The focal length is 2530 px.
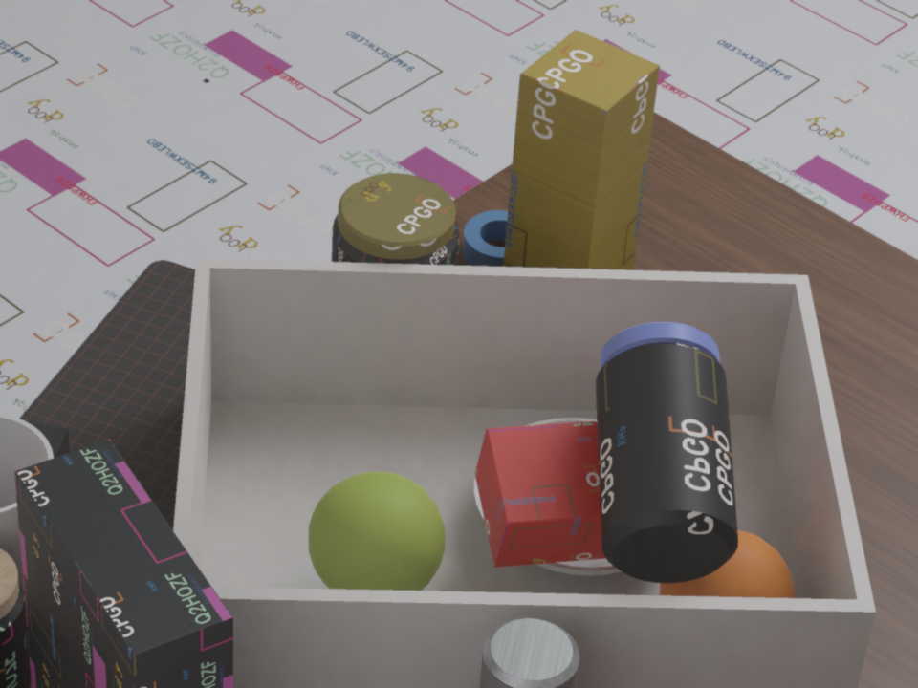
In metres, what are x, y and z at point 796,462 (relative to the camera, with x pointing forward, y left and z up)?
(1.634, -0.218, -0.077)

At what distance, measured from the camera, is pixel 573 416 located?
1.716 m

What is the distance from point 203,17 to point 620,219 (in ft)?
4.968

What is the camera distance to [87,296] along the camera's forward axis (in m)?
2.749

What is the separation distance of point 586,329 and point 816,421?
181 mm

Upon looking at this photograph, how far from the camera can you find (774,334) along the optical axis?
168.0cm

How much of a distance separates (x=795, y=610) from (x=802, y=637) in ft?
0.079

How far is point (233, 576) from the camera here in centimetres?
158.6

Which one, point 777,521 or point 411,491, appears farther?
point 777,521

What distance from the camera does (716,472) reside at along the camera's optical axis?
4.778 ft

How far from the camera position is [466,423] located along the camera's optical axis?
170.4 centimetres

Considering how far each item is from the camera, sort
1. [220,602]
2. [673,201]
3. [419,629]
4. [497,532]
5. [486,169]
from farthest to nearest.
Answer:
[486,169] → [673,201] → [497,532] → [419,629] → [220,602]

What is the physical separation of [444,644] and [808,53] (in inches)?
73.87

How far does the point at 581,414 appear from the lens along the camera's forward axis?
1718 mm

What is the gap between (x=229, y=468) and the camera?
5.442ft

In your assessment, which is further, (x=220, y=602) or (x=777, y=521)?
(x=777, y=521)

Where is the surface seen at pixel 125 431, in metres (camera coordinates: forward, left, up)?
(1.684, 0.222, -0.058)
